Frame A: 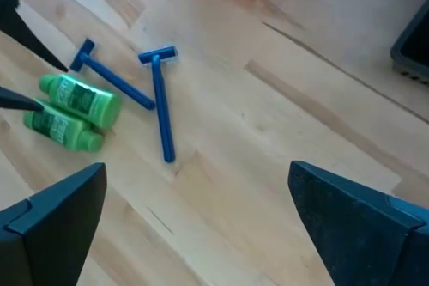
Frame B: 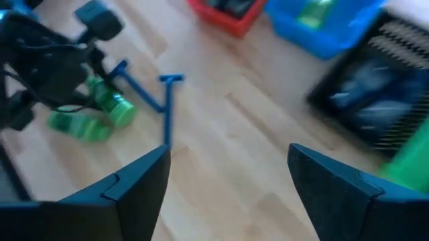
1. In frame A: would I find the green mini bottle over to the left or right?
left
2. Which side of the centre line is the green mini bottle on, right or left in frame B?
left
